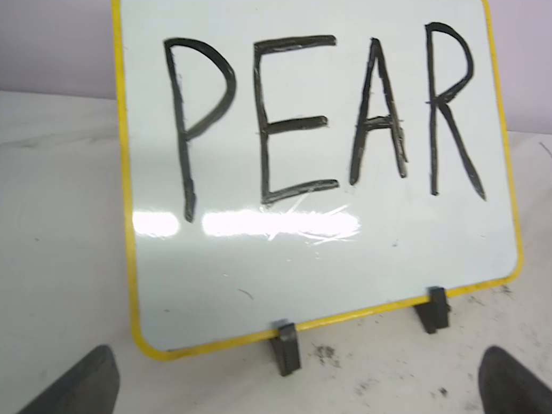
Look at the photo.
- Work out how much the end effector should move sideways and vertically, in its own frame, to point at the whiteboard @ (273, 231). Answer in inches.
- left by 0.9 inches and down by 3.3 inches
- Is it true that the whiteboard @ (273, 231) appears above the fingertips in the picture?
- yes
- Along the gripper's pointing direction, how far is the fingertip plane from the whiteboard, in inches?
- around 6.6 inches
